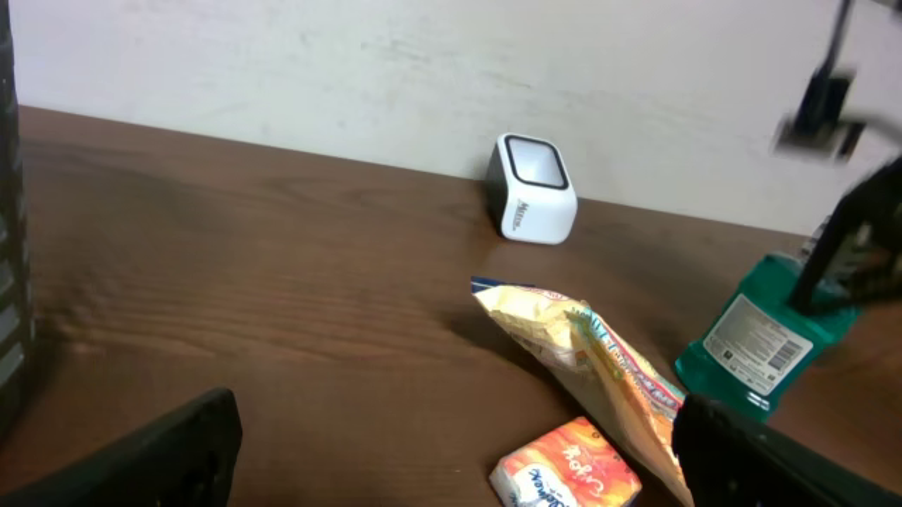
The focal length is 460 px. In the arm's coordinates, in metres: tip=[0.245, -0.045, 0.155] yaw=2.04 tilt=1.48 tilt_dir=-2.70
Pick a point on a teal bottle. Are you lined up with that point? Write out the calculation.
Teal bottle: pixel (740, 365)
Spot straight below the gripper: below the image
Error right in the image ≈ 0.257 m
Error up in the image ≈ 0.186 m
Image right, in the arm's axes = (cos(yaw), sin(yaw)) = (cos(2.04), sin(2.04)) = (-0.452, 0.892)
Image up, in the arm's axes = (-sin(yaw), cos(yaw)) = (-0.892, -0.452)
Move = error right * image right + error up * image up = 0.257 * (-0.452, 0.892) + 0.186 * (-0.892, -0.452) = (-0.282, 0.145) m
Target = tip + move = (0.245, -0.045) + (-0.282, 0.145) = (-0.037, 0.100) m
Length of the move = sqrt((-0.282)^2 + 0.145^2) = 0.317 m
Lined up (within 0.02 m)? 0.317 >= 0.02, so no
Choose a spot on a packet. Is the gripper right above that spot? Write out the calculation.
Packet: pixel (630, 400)
Spot straight below the gripper: below the image
Error right in the image ≈ 0.139 m
Error up in the image ≈ 0.121 m
Image right, in the arm's axes = (cos(yaw), sin(yaw)) = (cos(2.04), sin(2.04)) = (-0.452, 0.892)
Image up, in the arm's axes = (-sin(yaw), cos(yaw)) = (-0.892, -0.452)
Move = error right * image right + error up * image up = 0.139 * (-0.452, 0.892) + 0.121 * (-0.892, -0.452) = (-0.171, 0.069) m
Target = tip + move = (0.245, -0.045) + (-0.171, 0.069) = (0.074, 0.024) m
Length of the move = sqrt((-0.171)^2 + 0.069^2) = 0.184 m
Lined up (within 0.02 m)? 0.184 >= 0.02, so no
